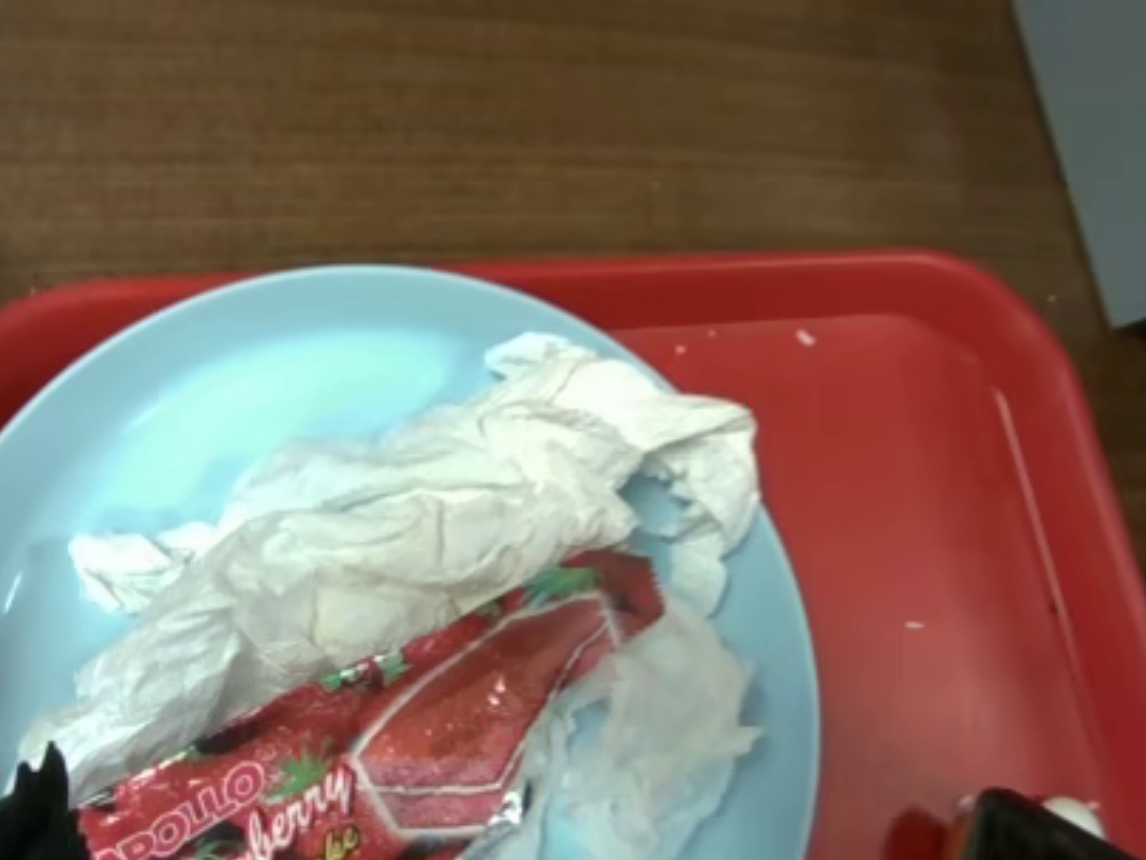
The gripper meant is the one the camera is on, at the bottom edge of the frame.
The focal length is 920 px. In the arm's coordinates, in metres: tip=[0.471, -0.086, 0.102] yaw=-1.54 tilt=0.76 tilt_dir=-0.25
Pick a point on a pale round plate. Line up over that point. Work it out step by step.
Pale round plate: at (185, 427)
Where the gripper would land: (402, 808)
Error right in the image ≈ -0.048 m
Error up in the image ≈ 0.077 m
Image right, in the arm's axes = (cos(yaw), sin(yaw)) = (cos(-1.54), sin(-1.54)) = (0.031, -1.000)
Image up, in the arm's axes = (-sin(yaw), cos(yaw)) = (1.000, 0.031)
Move = error right · image right + error up · image up = -0.048 · (0.031, -1.000) + 0.077 · (1.000, 0.031) = (0.076, 0.050) m
Goal = tip + move = (0.471, -0.086) + (0.076, 0.050) = (0.547, -0.036) m
Length of the move = √(0.076² + 0.050²) = 0.091 m
Lined up before moving (within 0.02 m)? 0.091 ≥ 0.02, so no
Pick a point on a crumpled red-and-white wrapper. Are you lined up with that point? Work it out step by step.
Crumpled red-and-white wrapper: at (384, 742)
Where the gripper would land: (402, 808)
Error right in the image ≈ -0.005 m
Error up in the image ≈ 0.012 m
Image right, in the arm's axes = (cos(yaw), sin(yaw)) = (cos(-1.54), sin(-1.54)) = (0.031, -1.000)
Image up, in the arm's axes = (-sin(yaw), cos(yaw)) = (1.000, 0.031)
Move = error right · image right + error up · image up = -0.005 · (0.031, -1.000) + 0.012 · (1.000, 0.031) = (0.012, 0.005) m
Goal = tip + move = (0.471, -0.086) + (0.012, 0.005) = (0.483, -0.081) m
Length of the move = √(0.012² + 0.005²) = 0.013 m
Lined up (within 0.02 m)? 0.013 < 0.02, so yes
